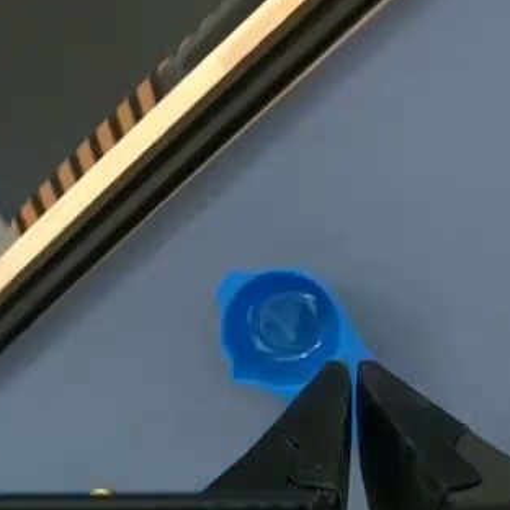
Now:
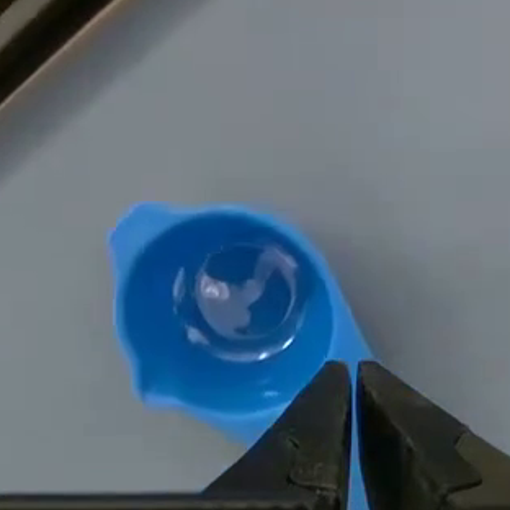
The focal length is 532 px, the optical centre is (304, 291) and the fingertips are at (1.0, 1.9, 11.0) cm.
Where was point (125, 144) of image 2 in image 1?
[223, 234]
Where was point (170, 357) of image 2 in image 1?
[250, 357]
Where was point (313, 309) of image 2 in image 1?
[329, 325]
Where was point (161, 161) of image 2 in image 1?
[244, 241]
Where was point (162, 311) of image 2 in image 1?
[244, 331]
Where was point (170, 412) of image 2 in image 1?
[250, 388]
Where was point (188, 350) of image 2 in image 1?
[259, 354]
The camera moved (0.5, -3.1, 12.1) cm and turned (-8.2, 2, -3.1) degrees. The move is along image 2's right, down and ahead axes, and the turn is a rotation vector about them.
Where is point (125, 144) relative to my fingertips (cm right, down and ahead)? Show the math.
Match in image 1: (223, 234)
Lens distortion: small
Without the rotation = (223, 234) rotated by (8.2, -2, 3.1) degrees = (207, 150)
Shift in x = 207 − 125 = 82 px
Pixels from centre = 207 − 304 = -97 px
Depth = (focal length × move right − pixels from centre × move ahead) ÷ shift = (532 × 0.5 − (-97) × 12.1) ÷ 82 = (266 − (-1173.7)) ÷ 82 = 1439.7 ÷ 82 = 17.6 cm
Right of the camera = (x − centre x) × depth ÷ focal length = (125 − 304) × 17.6 ÷ 532 = -5.9 cm
Down from the camera = (y − centre y) × depth ÷ focal length = (144 − 291) × 17.6 ÷ 532 = -4.9 cm
Offset = (right, down, depth) − fingertips = (-5.9, -4.9, 17.6) − (1.0, 1.9, 11.0) = (-6.9, -6.8, 6.6) cm
Between the fingers? no
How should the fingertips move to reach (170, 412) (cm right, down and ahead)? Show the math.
Match in image 1: (250, 388)
Lens distortion: small
Without the rotation = (250, 388) rotated by (8.2, -2, 3.1) degrees = (229, 308)
Shift in y = 308 − 412 = -104 px
Pixels from centre = 308 − 291 = 17 px
Depth = (focal length × move down − pixels from centre × move ahead) ÷ shift = (532 × (-3.1) − 17 × 12.1) ÷ (-104) = (-1649.2 − 205.7) ÷ (-104) = -1854.9 ÷ (-104) = 17.8 cm
Right of the camera = (x − centre x) × depth ÷ focal length = (170 − 304) × 17.8 ÷ 532 = -4.5 cm
Down from the camera = (y − centre y) × depth ÷ focal length = (412 − 291) × 17.8 ÷ 532 = 4.0 cm
Offset = (right, down, depth) − fingertips = (-4.5, 4.0, 17.8) − (1.0, 1.9, 11.0) = (-5.5, 2.1, 6.8) cm
Between the fingers? no
